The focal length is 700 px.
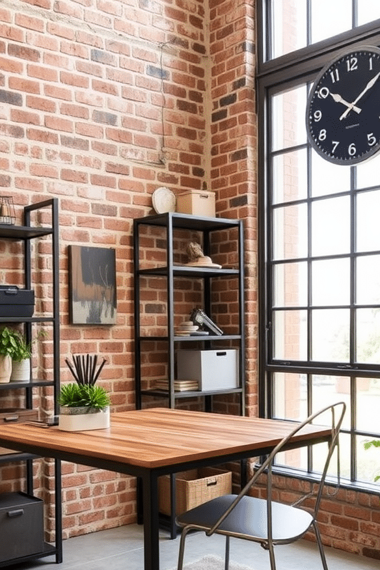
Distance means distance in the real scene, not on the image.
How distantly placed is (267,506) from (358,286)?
168 cm

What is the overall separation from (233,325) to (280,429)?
1758 mm

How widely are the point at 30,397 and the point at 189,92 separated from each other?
7.34 ft

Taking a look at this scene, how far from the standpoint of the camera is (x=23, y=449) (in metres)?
2.51

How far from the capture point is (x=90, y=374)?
9.02 ft

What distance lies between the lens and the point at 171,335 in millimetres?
3986

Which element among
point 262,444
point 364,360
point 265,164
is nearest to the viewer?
point 262,444

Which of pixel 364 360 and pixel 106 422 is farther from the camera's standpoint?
pixel 364 360

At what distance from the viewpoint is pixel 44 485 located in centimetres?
377

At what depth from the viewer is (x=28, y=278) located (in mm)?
3755

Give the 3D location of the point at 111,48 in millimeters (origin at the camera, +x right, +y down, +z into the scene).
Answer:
(-457, -1374, 4232)

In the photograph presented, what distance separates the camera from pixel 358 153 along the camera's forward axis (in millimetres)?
3738

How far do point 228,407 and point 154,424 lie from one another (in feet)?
5.28

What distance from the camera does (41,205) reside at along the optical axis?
3.65 metres

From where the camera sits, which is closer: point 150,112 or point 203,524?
point 203,524

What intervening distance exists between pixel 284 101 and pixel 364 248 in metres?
1.16

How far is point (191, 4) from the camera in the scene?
469cm

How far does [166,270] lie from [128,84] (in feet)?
3.81

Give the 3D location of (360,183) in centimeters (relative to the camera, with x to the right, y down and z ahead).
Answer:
(92, -54, 378)

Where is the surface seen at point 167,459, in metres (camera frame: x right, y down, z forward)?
(-0.07, 0.53, 2.07)

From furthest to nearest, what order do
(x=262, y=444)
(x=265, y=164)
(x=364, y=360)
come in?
(x=265, y=164) > (x=364, y=360) > (x=262, y=444)

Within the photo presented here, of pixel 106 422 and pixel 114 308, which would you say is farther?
pixel 114 308

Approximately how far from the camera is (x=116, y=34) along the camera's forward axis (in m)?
4.26
